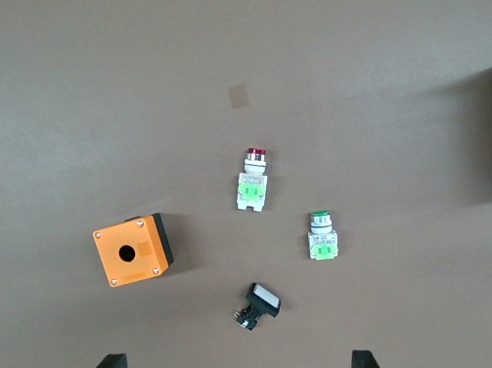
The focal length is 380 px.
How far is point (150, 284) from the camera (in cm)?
55.4
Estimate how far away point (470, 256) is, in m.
0.54
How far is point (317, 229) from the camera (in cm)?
51.1
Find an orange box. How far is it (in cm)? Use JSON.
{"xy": [133, 247], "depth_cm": 48.0}
